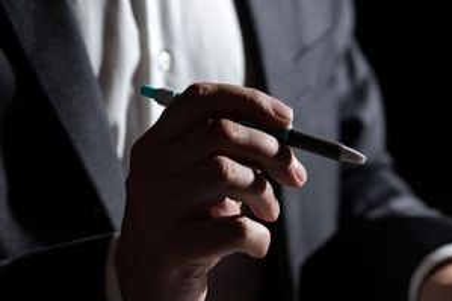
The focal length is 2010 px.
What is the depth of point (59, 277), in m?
1.142
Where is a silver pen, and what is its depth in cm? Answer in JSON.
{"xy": [278, 132], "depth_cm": 107.8}
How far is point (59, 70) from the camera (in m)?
1.232
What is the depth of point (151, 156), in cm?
106.9
